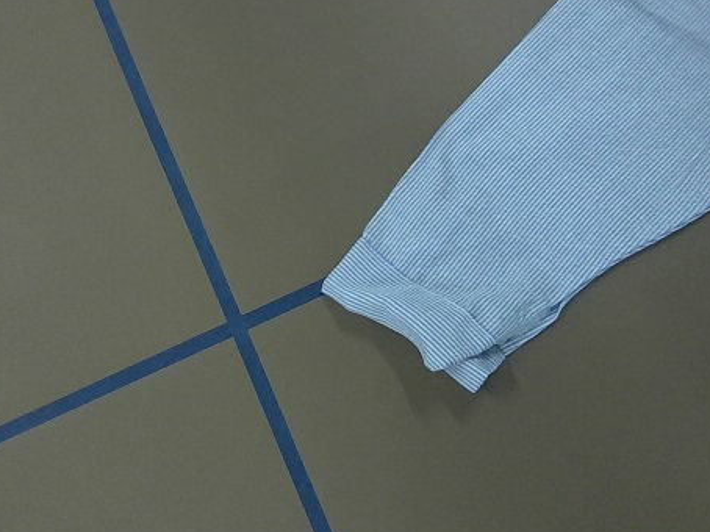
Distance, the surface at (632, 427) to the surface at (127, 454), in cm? 30.5 cm
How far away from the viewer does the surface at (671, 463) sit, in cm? 43.7 cm
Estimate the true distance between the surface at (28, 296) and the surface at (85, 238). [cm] 5.1 cm
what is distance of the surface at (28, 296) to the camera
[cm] 46.6 cm
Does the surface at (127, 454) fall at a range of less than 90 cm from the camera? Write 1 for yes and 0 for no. 1
